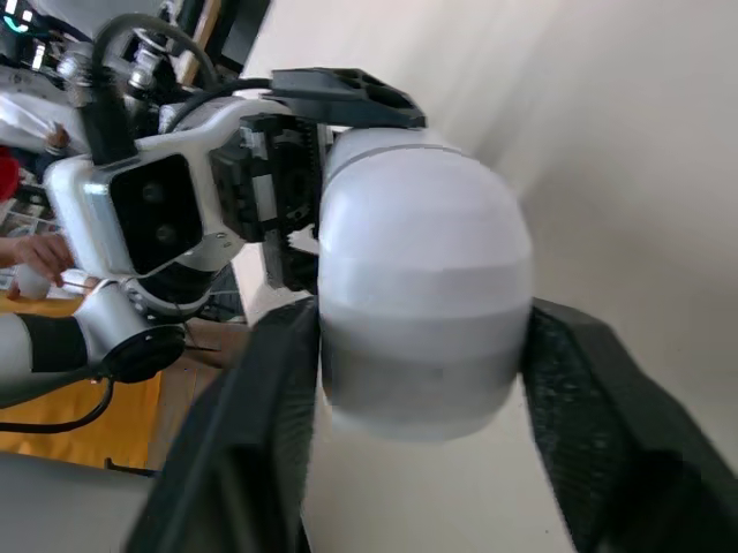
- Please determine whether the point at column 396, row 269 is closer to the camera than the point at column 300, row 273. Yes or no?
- yes
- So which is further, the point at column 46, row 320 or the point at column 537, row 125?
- the point at column 46, row 320
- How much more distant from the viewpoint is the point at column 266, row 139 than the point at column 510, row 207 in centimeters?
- roughly 8.8 centimetres
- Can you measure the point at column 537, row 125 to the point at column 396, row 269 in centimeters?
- roughly 18.8 centimetres
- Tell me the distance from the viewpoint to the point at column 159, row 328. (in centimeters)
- roughly 39.0 centimetres
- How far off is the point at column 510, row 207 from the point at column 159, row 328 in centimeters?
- roughly 37.5 centimetres
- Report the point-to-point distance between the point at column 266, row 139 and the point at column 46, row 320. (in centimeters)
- roughly 31.1 centimetres
